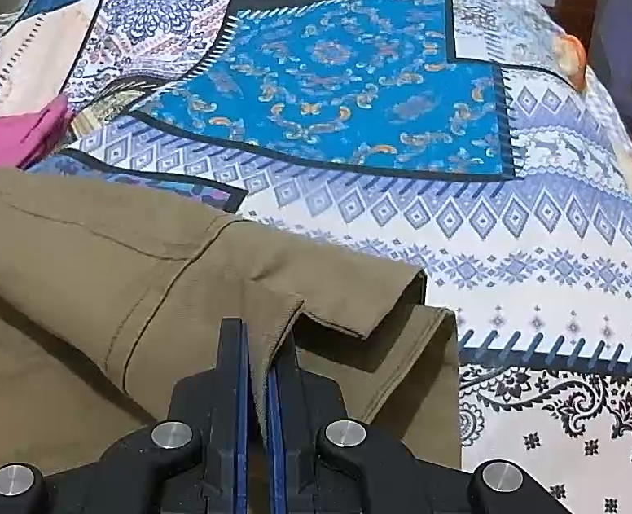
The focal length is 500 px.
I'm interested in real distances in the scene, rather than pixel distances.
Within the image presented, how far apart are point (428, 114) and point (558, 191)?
0.343 ft

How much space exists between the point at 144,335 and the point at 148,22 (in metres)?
0.453

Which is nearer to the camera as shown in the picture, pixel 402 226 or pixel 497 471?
pixel 497 471

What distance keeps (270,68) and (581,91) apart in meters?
0.311

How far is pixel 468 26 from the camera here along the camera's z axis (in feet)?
1.249

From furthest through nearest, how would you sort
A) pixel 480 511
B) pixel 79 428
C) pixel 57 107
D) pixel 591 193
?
pixel 57 107
pixel 591 193
pixel 79 428
pixel 480 511

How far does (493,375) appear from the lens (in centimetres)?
19.7

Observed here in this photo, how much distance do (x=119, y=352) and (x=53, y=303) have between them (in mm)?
34

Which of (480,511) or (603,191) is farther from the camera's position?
(603,191)

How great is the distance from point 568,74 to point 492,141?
0.205 meters

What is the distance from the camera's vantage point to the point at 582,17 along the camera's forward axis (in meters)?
0.687

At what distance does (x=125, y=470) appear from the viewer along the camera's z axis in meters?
0.069

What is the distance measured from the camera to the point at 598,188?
25.8cm

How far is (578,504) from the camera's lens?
15.8cm

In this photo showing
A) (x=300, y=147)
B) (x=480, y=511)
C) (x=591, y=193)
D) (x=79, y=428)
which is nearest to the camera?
(x=480, y=511)

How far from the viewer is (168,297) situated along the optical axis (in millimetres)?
145

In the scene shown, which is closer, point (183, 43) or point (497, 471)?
point (497, 471)

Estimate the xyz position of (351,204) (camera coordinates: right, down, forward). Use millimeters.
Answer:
(19, -28, 268)

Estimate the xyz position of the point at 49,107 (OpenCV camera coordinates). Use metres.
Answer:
(-0.248, -0.138, 0.409)

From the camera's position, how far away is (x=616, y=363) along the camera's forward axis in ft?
0.624

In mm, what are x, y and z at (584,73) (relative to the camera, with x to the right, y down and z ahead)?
(268, -169, 418)

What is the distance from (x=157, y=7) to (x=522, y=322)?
19.23 inches

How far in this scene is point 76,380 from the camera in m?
0.175
